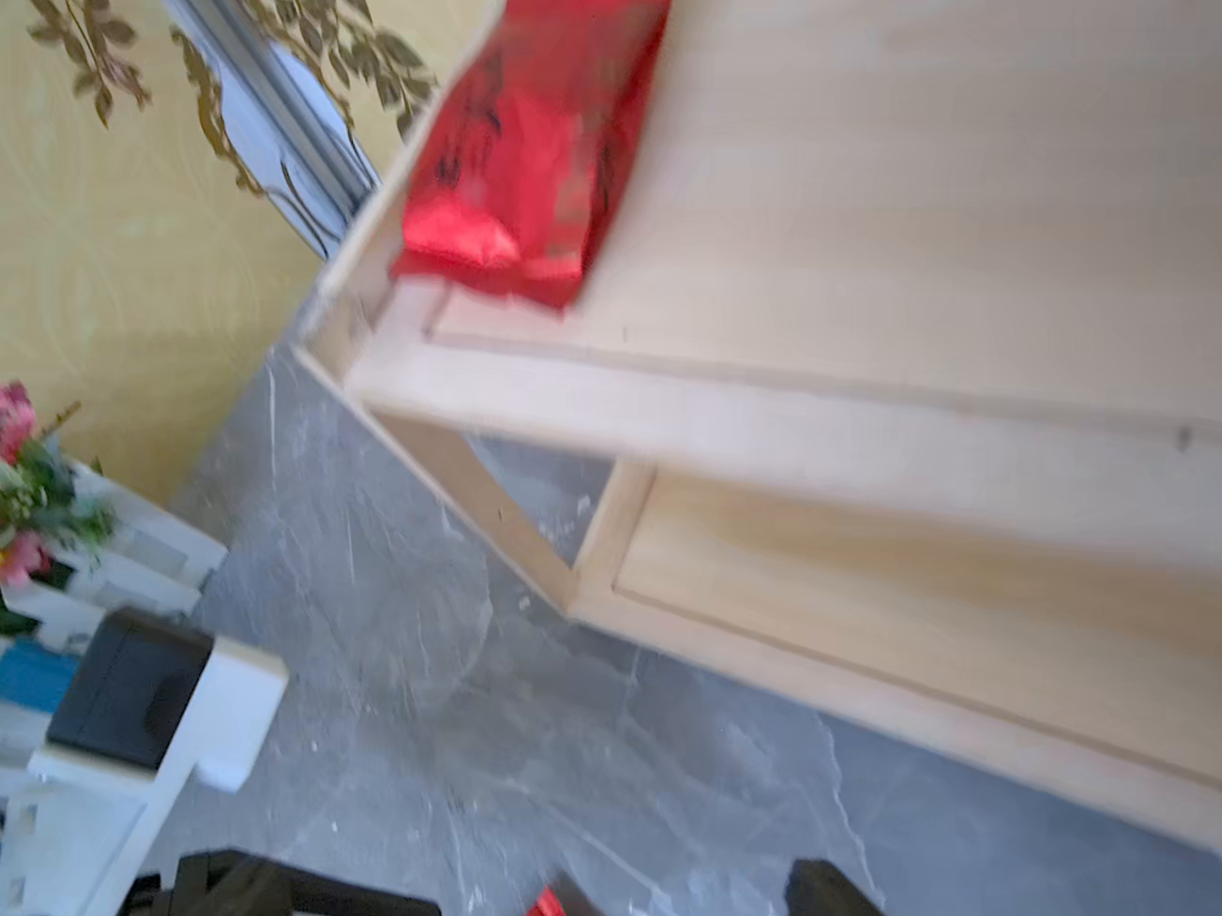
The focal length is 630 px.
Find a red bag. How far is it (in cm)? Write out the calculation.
Pixel: (520, 172)
Edge pixels: (443, 103), (635, 149)
Size in the image = sqrt((635 - 443)^2 + (149 - 103)^2) = 197 px
True size ≈ 5.7 cm
Depth = focal length * true size / size in the image = 630 * 5.7 / 197 = 18.2 cm
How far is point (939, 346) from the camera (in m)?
0.12
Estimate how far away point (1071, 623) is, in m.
0.26
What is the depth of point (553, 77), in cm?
17.0
